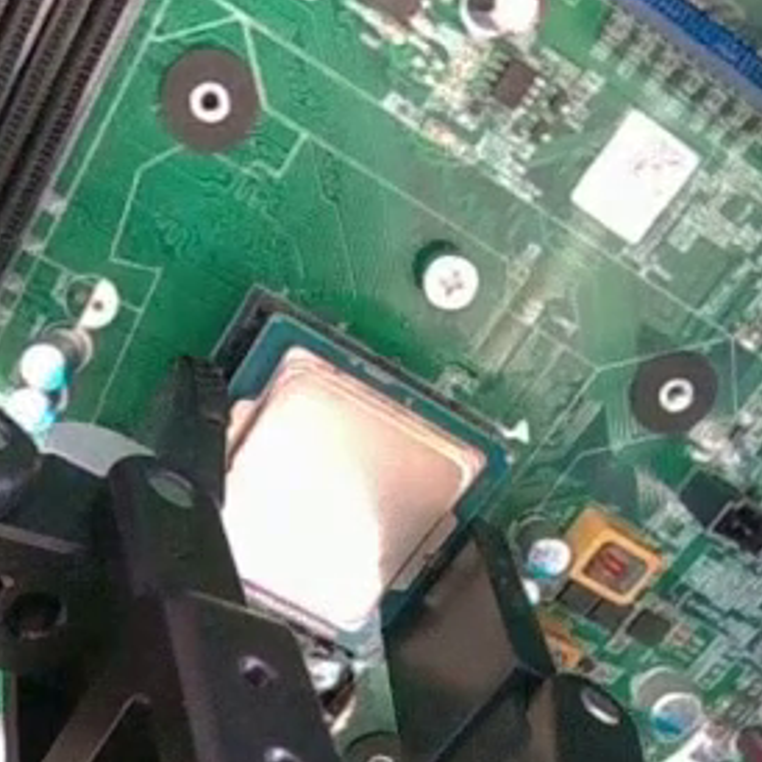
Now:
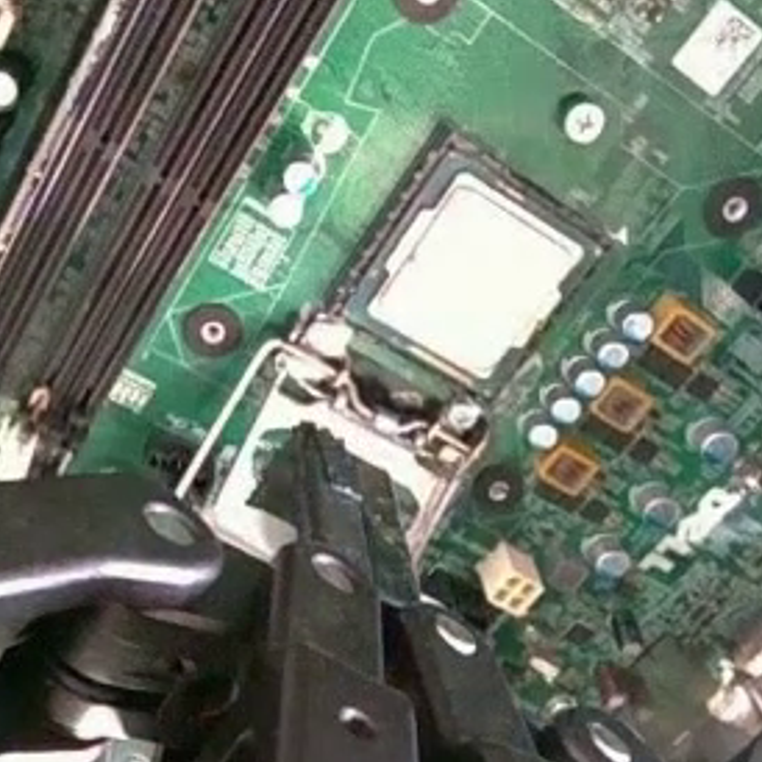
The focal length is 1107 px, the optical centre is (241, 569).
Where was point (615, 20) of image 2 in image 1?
[485, 142]
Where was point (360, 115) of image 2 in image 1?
[133, 277]
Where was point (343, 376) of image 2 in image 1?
hidden
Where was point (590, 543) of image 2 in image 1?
out of view
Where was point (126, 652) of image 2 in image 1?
moved
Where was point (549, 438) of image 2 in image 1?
hidden
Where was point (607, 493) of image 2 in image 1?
out of view
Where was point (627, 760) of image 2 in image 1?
on the gripper
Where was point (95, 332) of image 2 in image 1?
out of view
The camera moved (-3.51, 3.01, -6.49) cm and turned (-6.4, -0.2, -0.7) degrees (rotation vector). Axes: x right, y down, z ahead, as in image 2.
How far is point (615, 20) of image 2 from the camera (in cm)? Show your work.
Same point in image 1: (485, 142)
Lens distortion: small
Without the rotation = (485, 142) rotated by (6.4, 0.2, 0.7) degrees = (508, -4)
Disparity in x = 508 - 615 = -107 px
Pixels from centre = 508 - 241 = 267 px
Depth = (focal length × move right - pixels from centre × move ahead) / disparity = (1107 × (-3.51) - 267 × (-6.49)) / (-107) = (-3885.57 - (-1732.83)) / (-107) = -2152.74 / (-107) = 20.1 cm
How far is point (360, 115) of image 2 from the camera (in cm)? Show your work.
Same point in image 1: (133, 277)
Lens distortion: small
Without the rotation = (133, 277) rotated by (6.4, 0.2, 0.7) degrees = (137, 139)
Disparity in x = 137 - 360 = -223 px
Pixels from centre = 137 - 241 = -104 px
Depth = (focal length × move right - pixels from centre × move ahead) / disparity = (1107 × (-3.51) - (-104) × (-6.49)) / (-223) = (-3885.57 - 674.96) / (-223) = -4560.53 / (-223) = 20.5 cm
